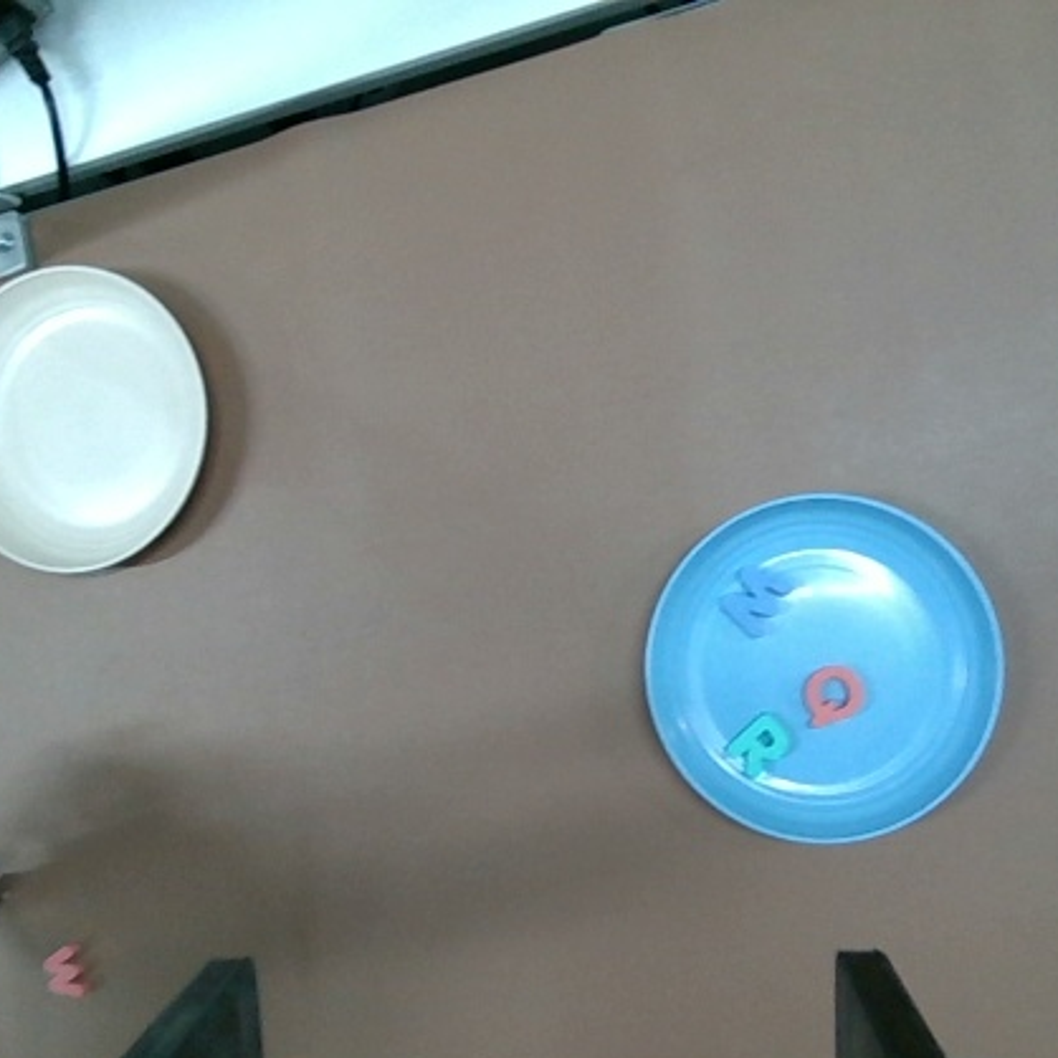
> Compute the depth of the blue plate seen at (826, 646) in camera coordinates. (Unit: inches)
22.4 in.
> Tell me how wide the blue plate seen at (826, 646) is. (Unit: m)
0.199 m.
